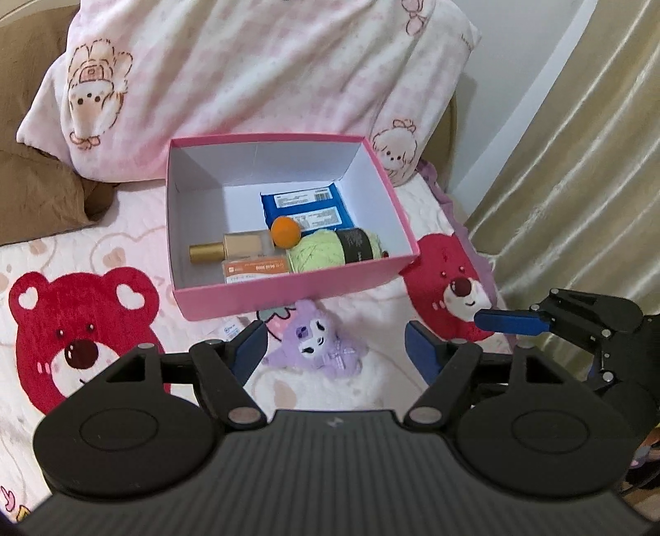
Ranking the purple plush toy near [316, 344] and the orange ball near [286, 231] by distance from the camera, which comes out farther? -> Looks like the orange ball.
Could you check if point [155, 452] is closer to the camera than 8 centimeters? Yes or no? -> Yes.
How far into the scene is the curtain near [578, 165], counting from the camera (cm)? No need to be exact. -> It's 56 centimeters away.
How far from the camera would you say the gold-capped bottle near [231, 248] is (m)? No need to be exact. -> The camera is 0.38 meters from the gold-capped bottle near [231, 248].
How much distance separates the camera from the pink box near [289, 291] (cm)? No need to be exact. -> It's 35 centimeters away.
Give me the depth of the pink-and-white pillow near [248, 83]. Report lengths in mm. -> Looks like 348 millimeters.
